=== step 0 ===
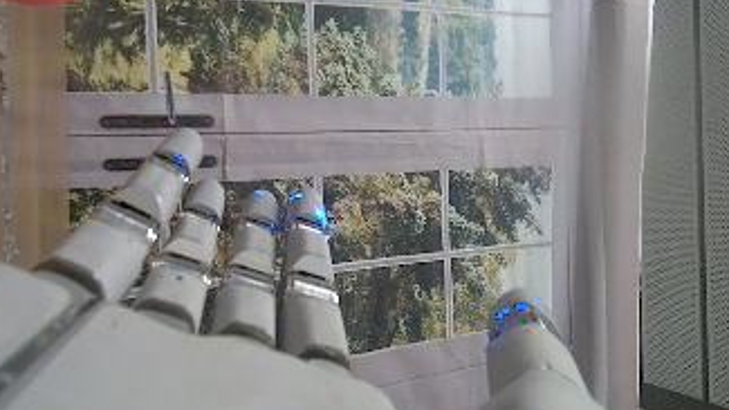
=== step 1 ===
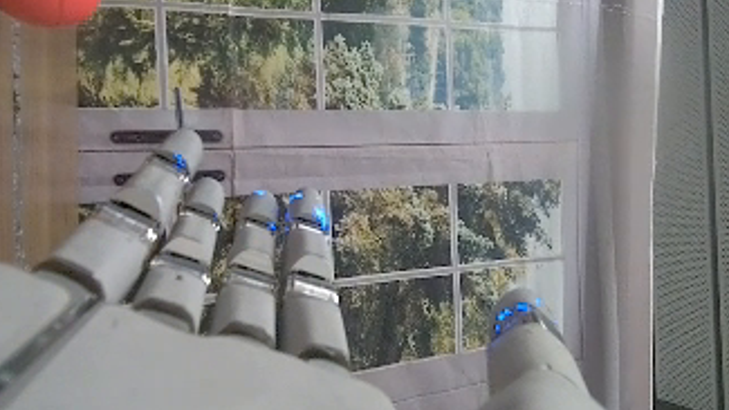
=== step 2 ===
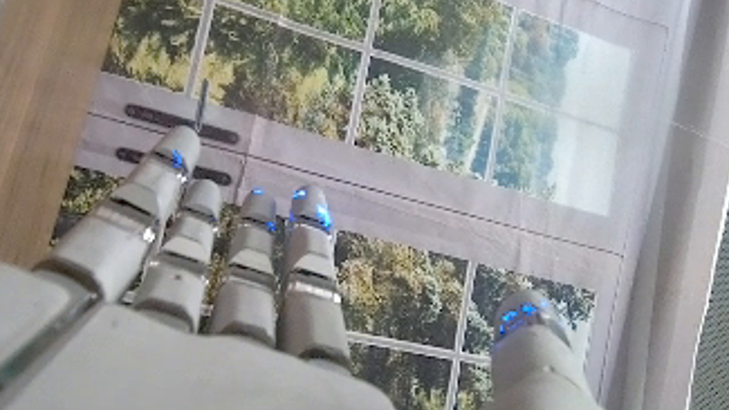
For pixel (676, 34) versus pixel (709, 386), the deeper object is pixel (709, 386).
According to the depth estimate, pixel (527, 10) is 670 millimetres from the camera.
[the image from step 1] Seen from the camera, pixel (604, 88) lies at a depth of 701 millimetres.
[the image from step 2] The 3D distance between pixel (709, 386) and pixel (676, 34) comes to 725 millimetres.
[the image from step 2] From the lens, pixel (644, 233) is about 704 millimetres away.
